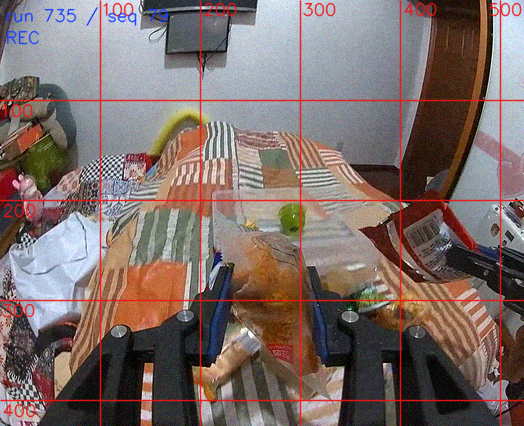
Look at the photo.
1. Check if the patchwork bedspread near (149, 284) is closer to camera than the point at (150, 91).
Yep.
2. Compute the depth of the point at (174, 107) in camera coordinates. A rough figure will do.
About 137 centimeters.
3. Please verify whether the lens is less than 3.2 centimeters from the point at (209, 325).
Nope.
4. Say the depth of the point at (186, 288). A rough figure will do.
About 30 centimeters.
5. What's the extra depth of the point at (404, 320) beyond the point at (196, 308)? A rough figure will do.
About 13 centimeters.
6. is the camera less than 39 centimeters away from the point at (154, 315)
Yep.
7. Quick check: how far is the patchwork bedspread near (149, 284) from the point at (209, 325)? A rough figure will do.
About 28 centimeters.
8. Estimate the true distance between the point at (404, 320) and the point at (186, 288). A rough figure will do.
About 30 centimeters.
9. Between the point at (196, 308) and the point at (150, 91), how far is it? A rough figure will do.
About 162 centimeters.
